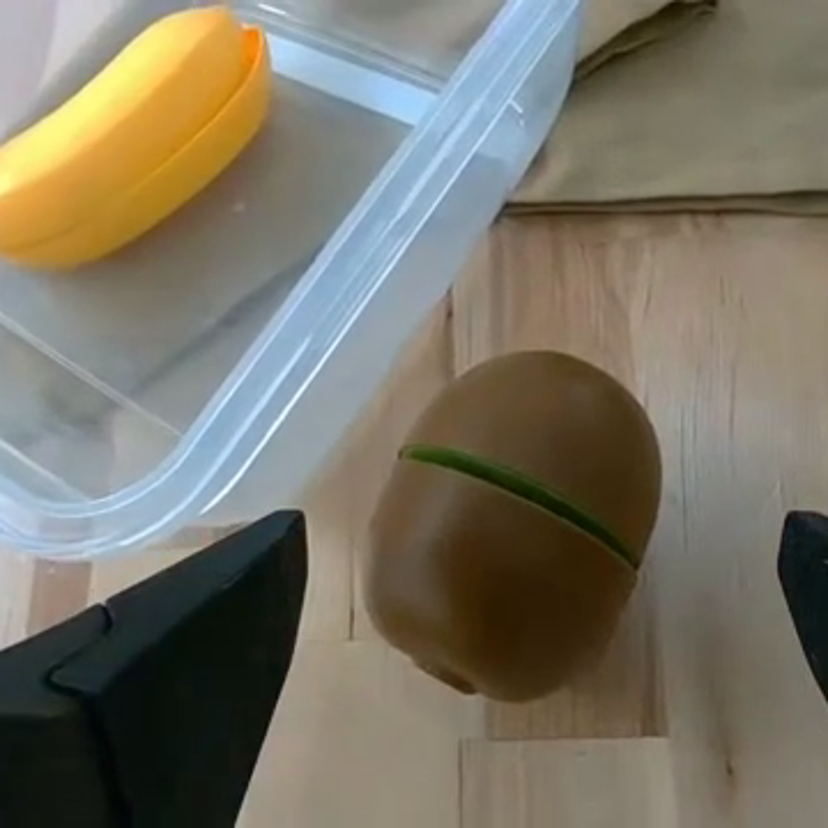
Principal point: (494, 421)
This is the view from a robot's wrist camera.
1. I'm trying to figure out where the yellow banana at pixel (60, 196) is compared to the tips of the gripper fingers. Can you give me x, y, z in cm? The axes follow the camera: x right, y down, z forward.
(-11.6, -7.4, 7.3)
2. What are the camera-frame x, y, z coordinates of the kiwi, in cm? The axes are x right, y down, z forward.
(-1.0, 0.6, 13.3)
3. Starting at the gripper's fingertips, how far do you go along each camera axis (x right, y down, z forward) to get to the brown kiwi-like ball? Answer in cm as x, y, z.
(-0.6, -0.4, 1.7)
